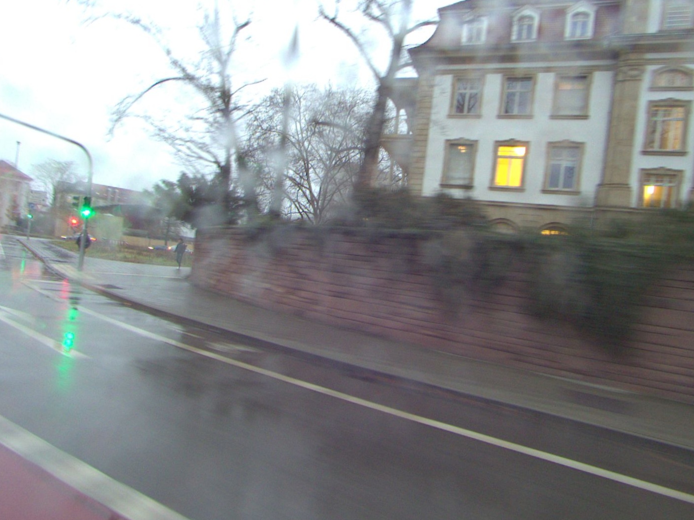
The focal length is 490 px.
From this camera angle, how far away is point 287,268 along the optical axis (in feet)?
45.5

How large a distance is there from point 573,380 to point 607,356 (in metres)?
0.71

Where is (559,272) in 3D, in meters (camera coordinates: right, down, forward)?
(3.88, 0.23, 9.14)

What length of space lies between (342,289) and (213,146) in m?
11.1

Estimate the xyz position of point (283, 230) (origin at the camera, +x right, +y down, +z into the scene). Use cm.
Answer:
(-186, -82, 1406)

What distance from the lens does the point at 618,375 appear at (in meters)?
8.73

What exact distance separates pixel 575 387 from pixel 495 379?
1.48 m

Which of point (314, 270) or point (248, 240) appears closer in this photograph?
point (314, 270)

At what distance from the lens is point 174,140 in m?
21.8

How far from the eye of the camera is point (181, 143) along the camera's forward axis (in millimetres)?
22360

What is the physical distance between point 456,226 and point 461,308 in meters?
3.05

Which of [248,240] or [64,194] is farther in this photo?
[64,194]

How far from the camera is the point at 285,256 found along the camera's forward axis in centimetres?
1388

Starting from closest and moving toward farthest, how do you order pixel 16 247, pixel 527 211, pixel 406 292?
1. pixel 406 292
2. pixel 527 211
3. pixel 16 247

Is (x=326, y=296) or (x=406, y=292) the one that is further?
(x=326, y=296)

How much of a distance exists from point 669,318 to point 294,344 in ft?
21.3

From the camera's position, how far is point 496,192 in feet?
101

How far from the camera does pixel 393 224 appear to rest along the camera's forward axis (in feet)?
40.2

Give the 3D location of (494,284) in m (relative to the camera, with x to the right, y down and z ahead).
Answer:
(2.91, 0.46, 9.83)

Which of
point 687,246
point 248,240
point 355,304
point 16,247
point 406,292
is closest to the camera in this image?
point 687,246

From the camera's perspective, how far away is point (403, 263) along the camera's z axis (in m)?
11.1

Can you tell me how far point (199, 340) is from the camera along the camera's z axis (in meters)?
8.97

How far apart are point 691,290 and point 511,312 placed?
113 inches
